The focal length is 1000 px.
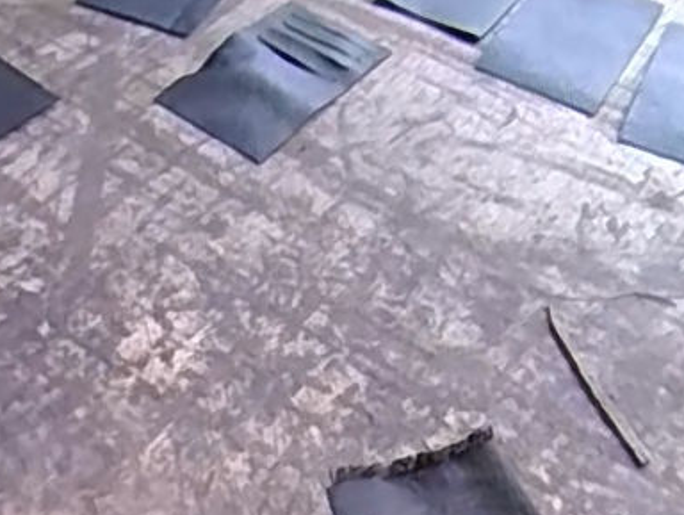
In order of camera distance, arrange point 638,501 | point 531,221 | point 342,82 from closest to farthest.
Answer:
point 638,501 < point 531,221 < point 342,82

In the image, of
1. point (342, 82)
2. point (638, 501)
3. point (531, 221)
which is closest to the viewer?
point (638, 501)

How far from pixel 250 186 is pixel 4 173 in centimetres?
12.9

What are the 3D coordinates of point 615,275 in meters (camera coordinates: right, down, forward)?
(0.140, 0.009, 0.509)

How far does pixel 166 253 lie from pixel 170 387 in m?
0.081

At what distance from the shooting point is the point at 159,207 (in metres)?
0.526

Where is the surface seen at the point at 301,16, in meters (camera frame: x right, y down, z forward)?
(-0.026, -0.154, 0.640)

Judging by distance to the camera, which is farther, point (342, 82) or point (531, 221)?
point (342, 82)

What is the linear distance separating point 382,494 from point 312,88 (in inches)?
11.00

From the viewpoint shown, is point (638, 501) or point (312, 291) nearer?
point (638, 501)

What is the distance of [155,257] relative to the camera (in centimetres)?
50.2

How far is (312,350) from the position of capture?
468mm

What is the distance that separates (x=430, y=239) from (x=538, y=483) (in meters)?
0.147

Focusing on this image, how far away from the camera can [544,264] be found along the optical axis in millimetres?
511

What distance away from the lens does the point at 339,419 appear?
44.4cm

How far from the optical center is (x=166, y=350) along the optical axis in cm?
46.4

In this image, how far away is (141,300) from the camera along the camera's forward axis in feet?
1.585

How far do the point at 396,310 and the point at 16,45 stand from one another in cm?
29.6

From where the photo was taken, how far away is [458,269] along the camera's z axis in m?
0.506

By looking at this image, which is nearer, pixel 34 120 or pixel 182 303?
pixel 182 303

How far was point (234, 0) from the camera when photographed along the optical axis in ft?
2.131

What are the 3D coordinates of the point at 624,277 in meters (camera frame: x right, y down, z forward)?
(0.145, 0.010, 0.508)
